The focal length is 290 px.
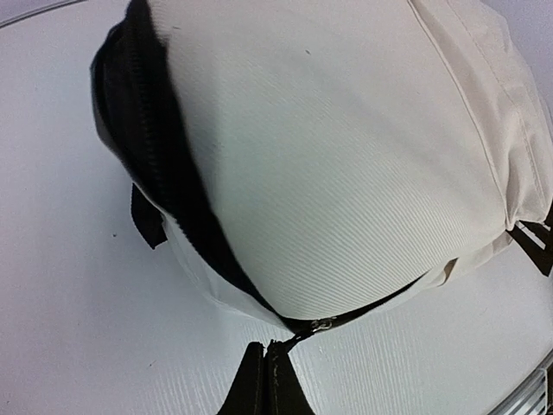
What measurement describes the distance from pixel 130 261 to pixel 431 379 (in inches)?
13.02

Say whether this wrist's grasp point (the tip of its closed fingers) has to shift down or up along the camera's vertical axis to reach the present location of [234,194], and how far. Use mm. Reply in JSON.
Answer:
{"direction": "up", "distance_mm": 54}

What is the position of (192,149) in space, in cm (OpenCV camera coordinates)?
(-2.3, -1.6, 8.7)

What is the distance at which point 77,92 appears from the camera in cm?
27.1

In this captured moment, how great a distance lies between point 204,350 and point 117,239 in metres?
0.123

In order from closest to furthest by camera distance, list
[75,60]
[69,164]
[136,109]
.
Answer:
[136,109], [69,164], [75,60]

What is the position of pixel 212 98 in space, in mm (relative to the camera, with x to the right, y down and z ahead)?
(-18, -34, 92)

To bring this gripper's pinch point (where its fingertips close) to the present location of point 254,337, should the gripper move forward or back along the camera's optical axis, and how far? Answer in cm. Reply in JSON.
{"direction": "forward", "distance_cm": 14.0}

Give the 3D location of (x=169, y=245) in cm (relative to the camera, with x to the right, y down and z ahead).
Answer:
(-8.5, 3.7, 24.1)

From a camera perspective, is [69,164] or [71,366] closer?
[71,366]

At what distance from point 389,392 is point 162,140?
302 mm

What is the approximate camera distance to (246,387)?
6.5cm

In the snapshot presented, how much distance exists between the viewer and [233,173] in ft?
0.298

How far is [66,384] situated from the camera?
0.607 feet

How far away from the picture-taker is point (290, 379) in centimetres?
6.9

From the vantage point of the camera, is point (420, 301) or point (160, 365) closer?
point (160, 365)

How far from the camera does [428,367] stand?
251mm

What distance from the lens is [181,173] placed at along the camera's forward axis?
0.275 feet

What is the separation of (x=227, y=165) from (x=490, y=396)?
0.434 meters

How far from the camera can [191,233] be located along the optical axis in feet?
0.281

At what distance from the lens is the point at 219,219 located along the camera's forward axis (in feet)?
0.292

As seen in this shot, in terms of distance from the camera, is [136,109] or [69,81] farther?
[69,81]

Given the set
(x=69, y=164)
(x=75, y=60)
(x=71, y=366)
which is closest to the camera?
(x=71, y=366)

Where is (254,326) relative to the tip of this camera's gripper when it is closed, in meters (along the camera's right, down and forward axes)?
(-0.013, 0.054, 0.143)

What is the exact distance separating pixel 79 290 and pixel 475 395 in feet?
1.496

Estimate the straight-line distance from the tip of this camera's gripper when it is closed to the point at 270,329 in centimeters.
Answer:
15.6

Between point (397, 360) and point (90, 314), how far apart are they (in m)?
0.294
